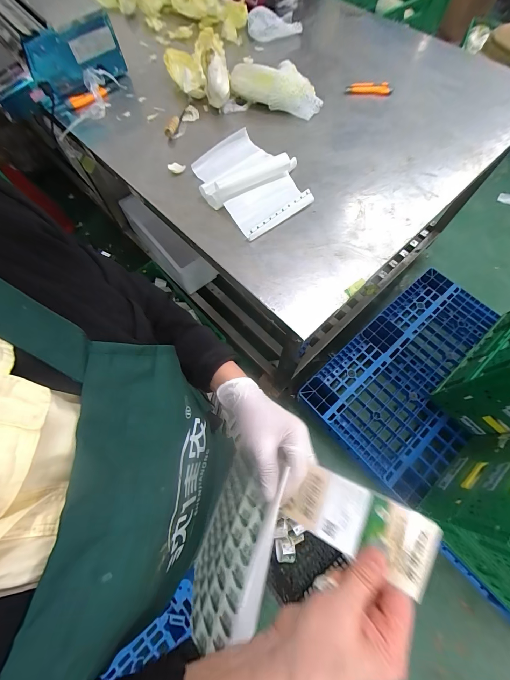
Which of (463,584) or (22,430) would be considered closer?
(22,430)

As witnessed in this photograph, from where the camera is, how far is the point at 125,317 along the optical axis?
0.254 meters

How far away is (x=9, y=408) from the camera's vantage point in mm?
149

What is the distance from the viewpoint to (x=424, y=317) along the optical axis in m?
1.354

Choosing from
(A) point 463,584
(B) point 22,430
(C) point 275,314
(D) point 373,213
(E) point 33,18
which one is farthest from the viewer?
(A) point 463,584

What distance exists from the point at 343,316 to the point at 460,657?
4.319 ft

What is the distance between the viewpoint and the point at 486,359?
1012 mm

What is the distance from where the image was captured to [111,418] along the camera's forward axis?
21.0 cm

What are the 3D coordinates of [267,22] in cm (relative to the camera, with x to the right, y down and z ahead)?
(4.7, -124.1, 108.2)

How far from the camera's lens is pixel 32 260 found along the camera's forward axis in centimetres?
18.9

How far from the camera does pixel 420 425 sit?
1.183m

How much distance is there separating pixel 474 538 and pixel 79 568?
3.466 feet

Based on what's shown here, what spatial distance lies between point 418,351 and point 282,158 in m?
1.050

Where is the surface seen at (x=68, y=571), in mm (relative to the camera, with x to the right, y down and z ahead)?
(-116, 144, 173)

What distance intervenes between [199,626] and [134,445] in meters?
0.237

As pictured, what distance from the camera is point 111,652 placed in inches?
8.59

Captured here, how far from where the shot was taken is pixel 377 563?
0.225 meters

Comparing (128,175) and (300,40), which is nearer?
(128,175)

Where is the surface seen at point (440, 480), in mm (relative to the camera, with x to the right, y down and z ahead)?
(699, 531, 1044)

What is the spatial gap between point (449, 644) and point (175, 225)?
169.7 centimetres

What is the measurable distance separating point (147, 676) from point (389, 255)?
0.784 meters

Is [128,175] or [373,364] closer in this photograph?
[128,175]

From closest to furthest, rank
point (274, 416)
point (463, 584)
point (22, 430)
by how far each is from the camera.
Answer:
point (22, 430) → point (274, 416) → point (463, 584)
